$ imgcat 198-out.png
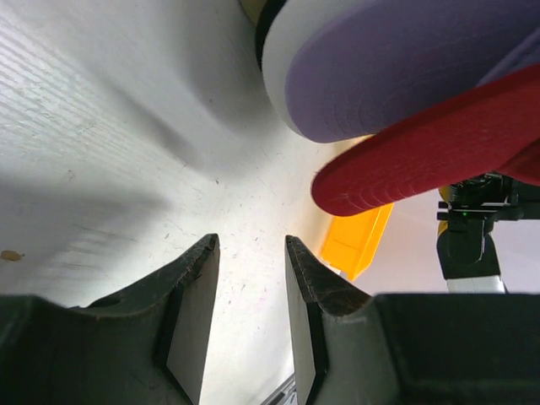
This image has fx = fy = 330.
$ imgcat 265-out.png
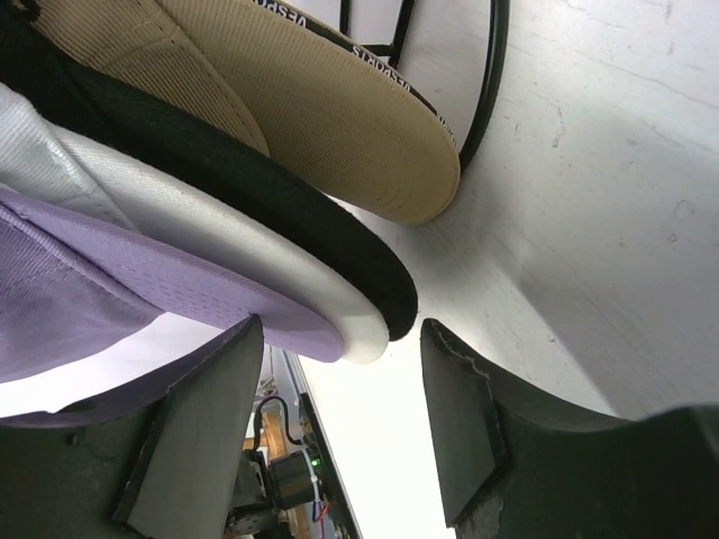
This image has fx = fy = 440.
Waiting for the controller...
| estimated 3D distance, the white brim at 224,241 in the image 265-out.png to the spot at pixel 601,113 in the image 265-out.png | 104 mm. |
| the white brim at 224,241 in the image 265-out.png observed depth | 114 mm. |
